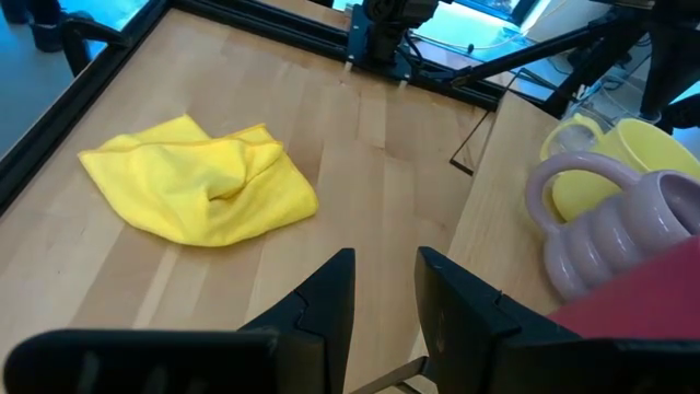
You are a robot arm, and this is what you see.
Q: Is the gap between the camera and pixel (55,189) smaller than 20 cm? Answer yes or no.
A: No.
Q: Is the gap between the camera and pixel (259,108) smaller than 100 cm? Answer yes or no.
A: Yes.
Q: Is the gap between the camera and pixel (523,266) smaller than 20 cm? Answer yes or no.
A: No.
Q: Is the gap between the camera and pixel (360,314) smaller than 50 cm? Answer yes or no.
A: Yes.
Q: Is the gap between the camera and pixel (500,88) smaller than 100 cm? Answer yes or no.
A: Yes.
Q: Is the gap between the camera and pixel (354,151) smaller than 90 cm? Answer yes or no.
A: Yes.
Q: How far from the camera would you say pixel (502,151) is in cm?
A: 38.6 cm.
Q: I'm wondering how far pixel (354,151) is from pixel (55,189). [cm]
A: 35.7 cm.
